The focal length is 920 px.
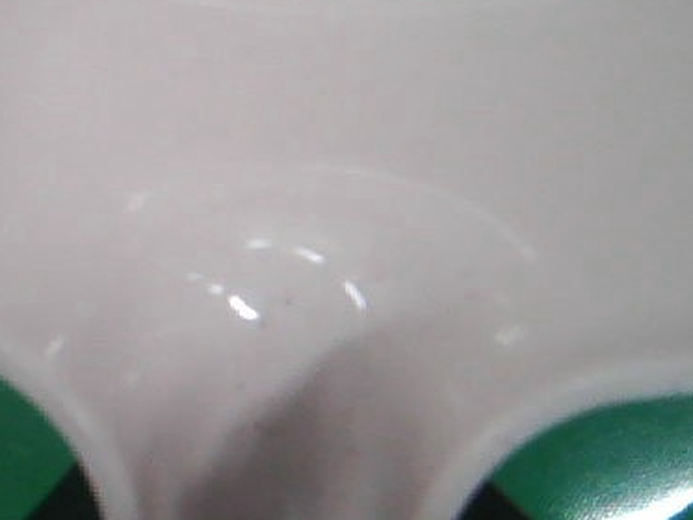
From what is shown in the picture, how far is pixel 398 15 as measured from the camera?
0.119 meters

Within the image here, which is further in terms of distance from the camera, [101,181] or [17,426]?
[17,426]

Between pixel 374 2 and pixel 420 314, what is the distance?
0.041 meters

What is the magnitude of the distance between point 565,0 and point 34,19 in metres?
0.068

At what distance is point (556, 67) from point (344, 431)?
0.054 m

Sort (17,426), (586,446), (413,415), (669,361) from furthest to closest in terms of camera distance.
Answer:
(586,446) > (17,426) > (669,361) > (413,415)

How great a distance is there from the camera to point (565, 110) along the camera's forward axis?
121 mm

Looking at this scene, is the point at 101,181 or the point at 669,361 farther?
the point at 669,361

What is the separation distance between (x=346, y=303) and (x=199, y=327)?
1.8 cm

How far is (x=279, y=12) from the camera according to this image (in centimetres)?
11.9

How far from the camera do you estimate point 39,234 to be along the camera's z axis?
0.367 ft

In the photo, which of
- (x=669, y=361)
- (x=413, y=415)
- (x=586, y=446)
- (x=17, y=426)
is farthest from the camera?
(x=586, y=446)

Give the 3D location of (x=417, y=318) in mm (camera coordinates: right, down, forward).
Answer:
(8, 7, 112)

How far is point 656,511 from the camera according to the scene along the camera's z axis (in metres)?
0.210

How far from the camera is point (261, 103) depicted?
120mm

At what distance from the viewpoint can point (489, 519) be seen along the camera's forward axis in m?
0.091

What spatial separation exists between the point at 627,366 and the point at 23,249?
84 millimetres

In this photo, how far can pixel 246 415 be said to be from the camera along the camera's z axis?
0.105 metres

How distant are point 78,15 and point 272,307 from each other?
4.5cm

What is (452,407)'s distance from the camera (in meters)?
0.111

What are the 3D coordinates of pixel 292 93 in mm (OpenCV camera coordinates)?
(-7, -22, 121)

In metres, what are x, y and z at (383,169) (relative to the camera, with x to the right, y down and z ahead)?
(0.005, -0.012, 0.118)
